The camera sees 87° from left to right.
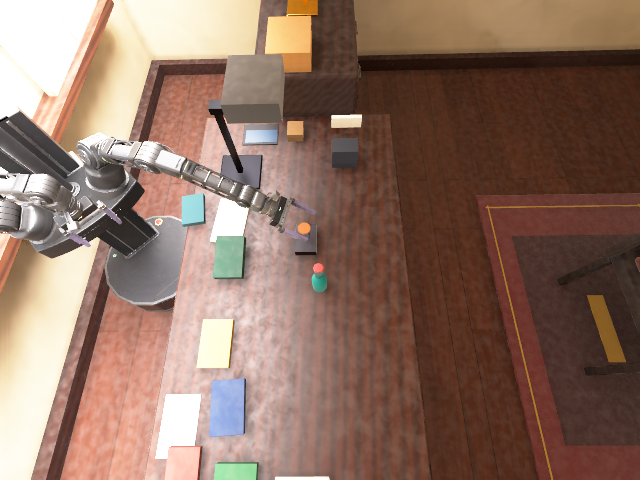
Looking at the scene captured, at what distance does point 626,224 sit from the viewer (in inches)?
92.16

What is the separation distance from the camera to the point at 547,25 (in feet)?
8.992

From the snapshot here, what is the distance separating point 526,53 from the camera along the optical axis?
2.922 meters

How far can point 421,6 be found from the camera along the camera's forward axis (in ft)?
8.539

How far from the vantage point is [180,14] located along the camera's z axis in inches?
104.44

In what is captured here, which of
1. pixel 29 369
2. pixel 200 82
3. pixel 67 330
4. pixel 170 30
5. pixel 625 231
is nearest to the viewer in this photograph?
pixel 29 369

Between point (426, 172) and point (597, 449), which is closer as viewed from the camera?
point (597, 449)

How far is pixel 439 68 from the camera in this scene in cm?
301.1

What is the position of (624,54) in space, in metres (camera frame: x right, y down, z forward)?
(2.602, -1.585, 2.891)

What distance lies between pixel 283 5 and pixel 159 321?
1.973 metres

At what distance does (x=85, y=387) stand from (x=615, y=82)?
4.609 m

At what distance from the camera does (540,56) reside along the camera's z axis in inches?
114.40

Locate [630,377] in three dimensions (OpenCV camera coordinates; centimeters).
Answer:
(178.3, 79.0, 194.3)

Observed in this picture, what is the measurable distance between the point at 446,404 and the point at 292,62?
1.971 meters

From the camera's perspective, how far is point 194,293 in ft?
4.601

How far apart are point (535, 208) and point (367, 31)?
6.284 feet

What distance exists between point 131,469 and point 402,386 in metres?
1.614

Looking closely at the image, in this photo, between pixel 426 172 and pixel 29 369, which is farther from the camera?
pixel 426 172

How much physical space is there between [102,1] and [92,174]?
63.30 inches

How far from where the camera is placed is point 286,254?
1.464 meters

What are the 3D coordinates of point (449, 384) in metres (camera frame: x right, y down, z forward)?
(0.754, 0.841, 1.970)

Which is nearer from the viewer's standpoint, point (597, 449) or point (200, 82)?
point (597, 449)

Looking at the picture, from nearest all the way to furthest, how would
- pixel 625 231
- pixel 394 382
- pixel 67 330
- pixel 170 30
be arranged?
pixel 394 382 < pixel 67 330 < pixel 625 231 < pixel 170 30
